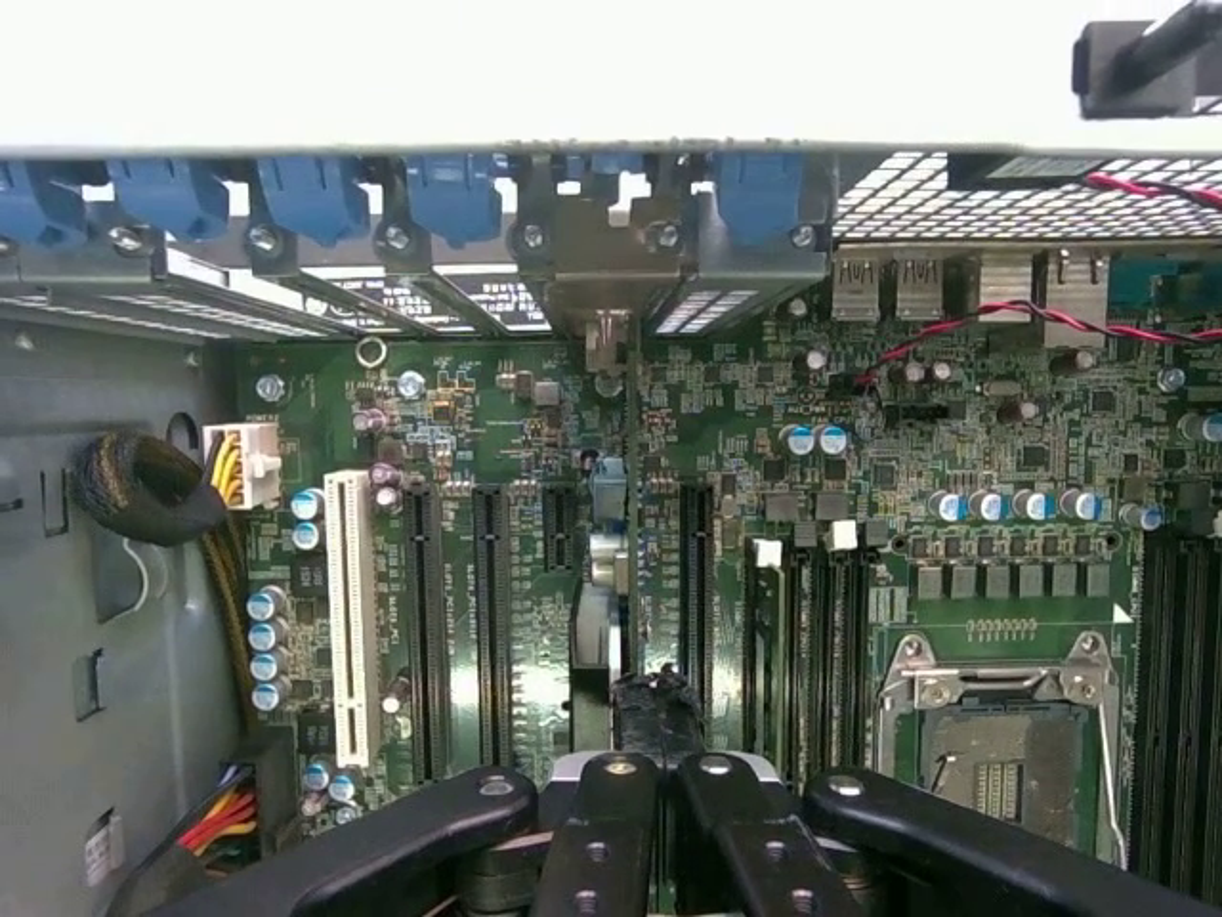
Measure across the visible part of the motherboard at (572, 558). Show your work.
Actual size ≈ 27.3 cm
Edge pixels: (251, 546), (1142, 580)
Apparent size = √((1142 - 251)² + (580 - 546)²) = 892 px
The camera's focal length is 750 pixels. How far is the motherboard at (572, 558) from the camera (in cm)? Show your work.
Distance = focal length · actual size / apparent size = 750 · 27.3 / 892 = 23.0 cm
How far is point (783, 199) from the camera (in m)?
0.102
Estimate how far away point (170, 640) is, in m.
0.199
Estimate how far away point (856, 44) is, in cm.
7.2
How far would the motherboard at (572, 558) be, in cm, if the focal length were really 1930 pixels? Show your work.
Distance = focal length · actual size / apparent size = 1930 · 27.3 / 892 = 59.1 cm
